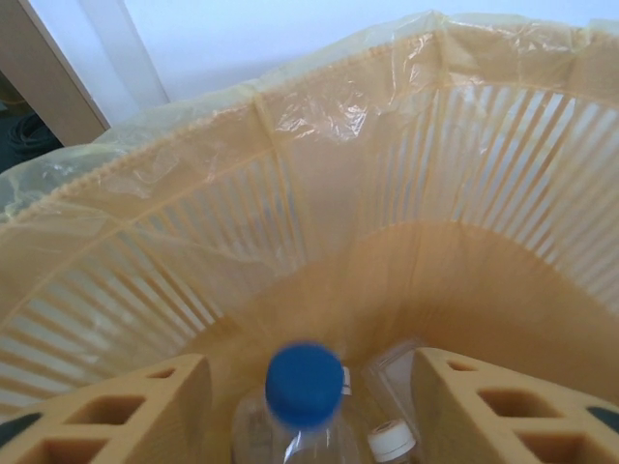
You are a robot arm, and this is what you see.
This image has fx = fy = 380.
[request] Between point (373, 382) and point (434, 92), which is further from where the shot was taken?
[reply] point (373, 382)
[request] Next, the distance between point (426, 328) and point (373, 382). Measure in centimetres.
[reply] 5.9 cm
[request] Which of point (241, 153) or point (426, 328) is the shorter distance from the camera?
[reply] point (241, 153)
[request] What's the z-distance of point (303, 88) from the camera? Measure in centimetres.
[reply] 11.9 cm
[request] how far away is point (163, 369) from the camera in this shot
Measure in centimetres.
[reply] 8.2 cm
